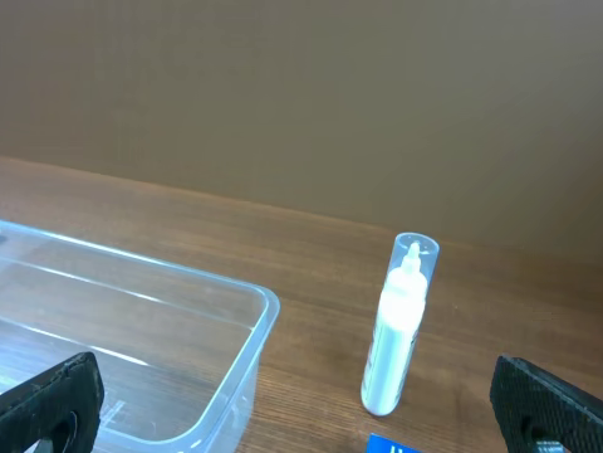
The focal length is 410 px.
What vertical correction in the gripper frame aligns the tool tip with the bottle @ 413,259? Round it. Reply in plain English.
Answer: You'd move 6 cm down.
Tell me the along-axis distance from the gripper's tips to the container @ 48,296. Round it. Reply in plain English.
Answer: 25 cm.
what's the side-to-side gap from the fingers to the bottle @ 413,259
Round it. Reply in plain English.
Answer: 7 cm right, roughly.
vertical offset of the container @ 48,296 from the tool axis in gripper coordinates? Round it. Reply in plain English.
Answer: The gripper should go 15 cm down.
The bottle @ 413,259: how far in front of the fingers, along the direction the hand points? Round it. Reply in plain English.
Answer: That'd be 16 cm.
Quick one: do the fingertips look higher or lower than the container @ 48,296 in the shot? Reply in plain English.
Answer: In the shot, the fingertips appear lower than the container @ 48,296.
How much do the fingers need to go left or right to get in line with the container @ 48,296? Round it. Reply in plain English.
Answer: Close to 25 cm left.
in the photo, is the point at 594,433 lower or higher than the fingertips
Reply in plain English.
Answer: The point at 594,433 is lower in the photo.
